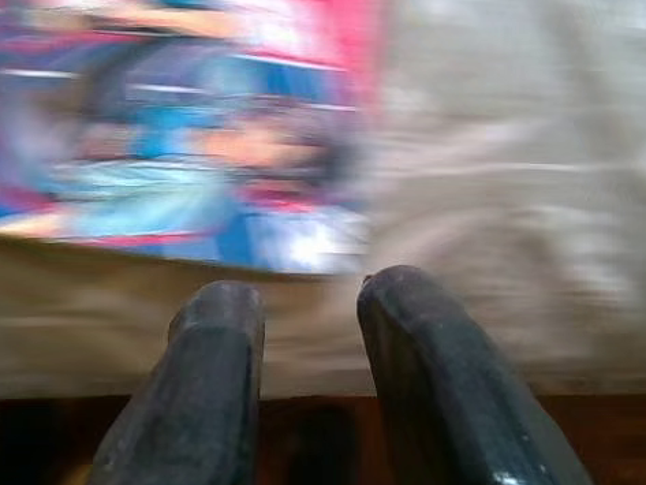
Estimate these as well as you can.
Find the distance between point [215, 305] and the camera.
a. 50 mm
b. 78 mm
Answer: b
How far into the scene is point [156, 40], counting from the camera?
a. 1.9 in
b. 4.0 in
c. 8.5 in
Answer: c
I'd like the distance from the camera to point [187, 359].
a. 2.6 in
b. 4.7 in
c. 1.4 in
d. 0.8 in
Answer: a
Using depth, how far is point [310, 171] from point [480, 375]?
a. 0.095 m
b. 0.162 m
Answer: b
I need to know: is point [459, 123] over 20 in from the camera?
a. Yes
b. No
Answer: b
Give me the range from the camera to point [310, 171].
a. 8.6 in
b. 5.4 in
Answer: a
